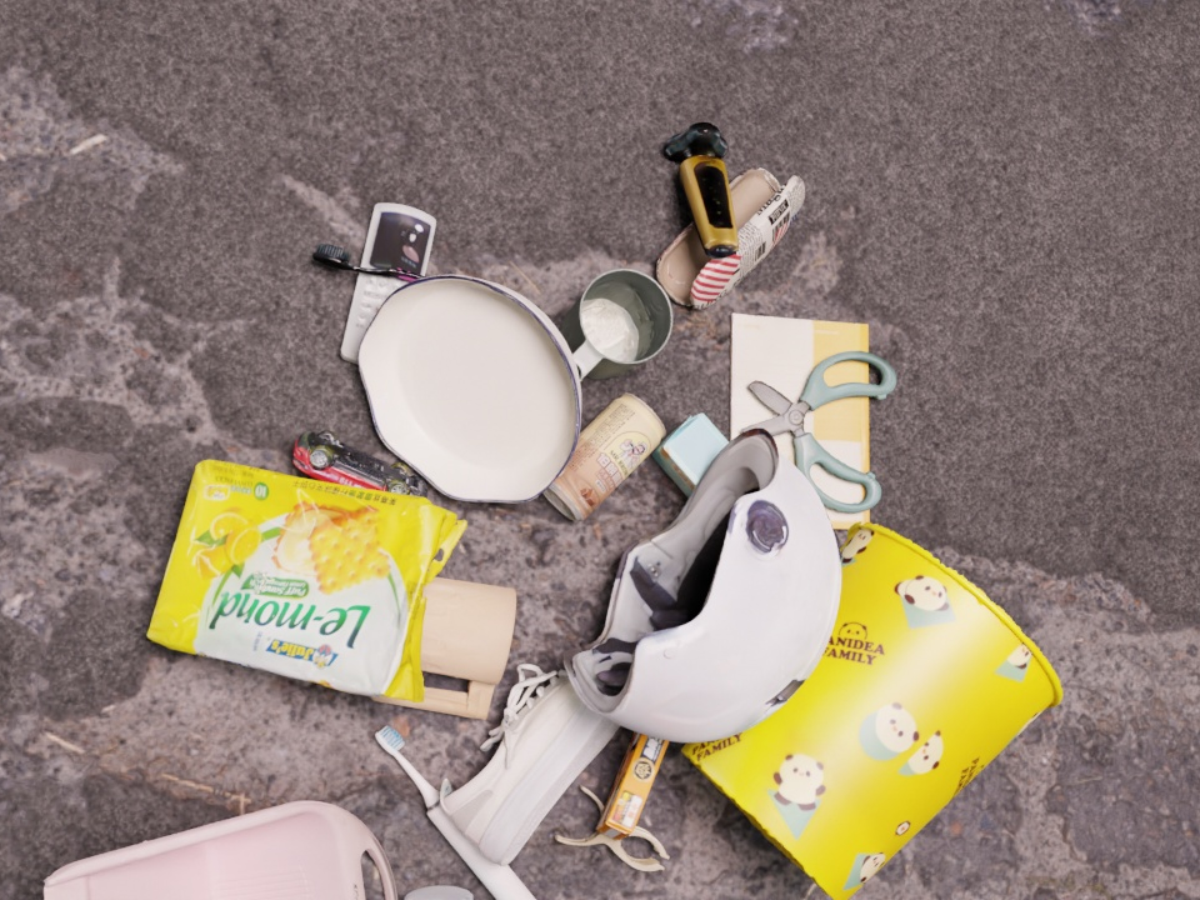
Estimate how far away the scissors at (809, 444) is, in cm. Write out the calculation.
Edge pixels: (843, 351), (843, 514)
True size across the line of sight ≈ 15.7 cm
Size in the image = 514 - 351 = 163 px
Focal length ≈ 1150 px
Distance = focal length × true size / size in the image = 1150 × 15.7 / 163 = 110.8 cm
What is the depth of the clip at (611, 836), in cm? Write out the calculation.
Edge pixels: (554, 836), (669, 857)
True size across the line of sight ≈ 10.4 cm
Size in the image = √((669 - 554)² + (857 - 836)²) = 117 px
Distance = focal length × true size / size in the image = 1150 × 10.4 / 117 = 102.2 cm
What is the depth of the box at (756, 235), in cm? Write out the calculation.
Edge pixels: (797, 175), (673, 300)
True size across the line of sight ≈ 16.5 cm
Size in the image = √((797 - 673)² + (300 - 175)²) = 176 px
Distance = focal length × true size / size in the image = 1150 × 16.5 / 176 = 107.8 cm
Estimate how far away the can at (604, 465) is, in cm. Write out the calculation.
Edge pixels: (652, 408), (553, 507)
True size across the line of sight ≈ 12.6 cm
Size in the image = √((652 - 553)² + (507 - 408)²) = 140 px
Distance = focal length × true size / size in the image = 1150 × 12.6 / 140 = 103.5 cm
